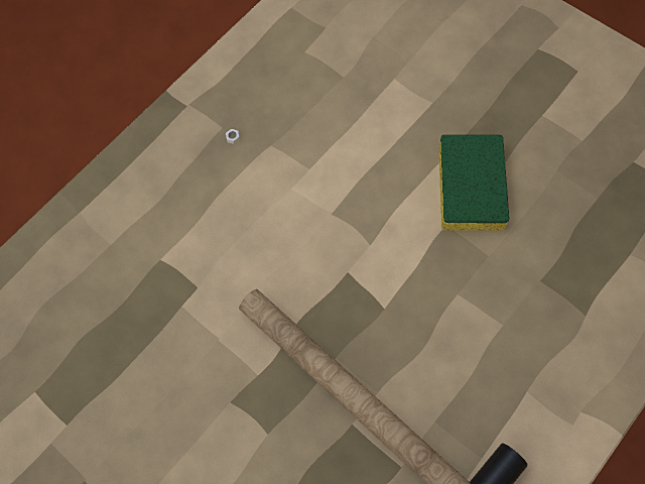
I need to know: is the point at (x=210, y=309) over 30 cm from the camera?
Yep
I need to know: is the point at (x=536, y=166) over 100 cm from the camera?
Nope
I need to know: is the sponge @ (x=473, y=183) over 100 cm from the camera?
Nope
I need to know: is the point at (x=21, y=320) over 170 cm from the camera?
Nope
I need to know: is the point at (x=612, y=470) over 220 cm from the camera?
Nope
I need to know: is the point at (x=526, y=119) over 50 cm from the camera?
Yep
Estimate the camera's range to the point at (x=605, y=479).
It's about 144.7 cm away.
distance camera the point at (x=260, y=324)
Approximately 65.2 cm.
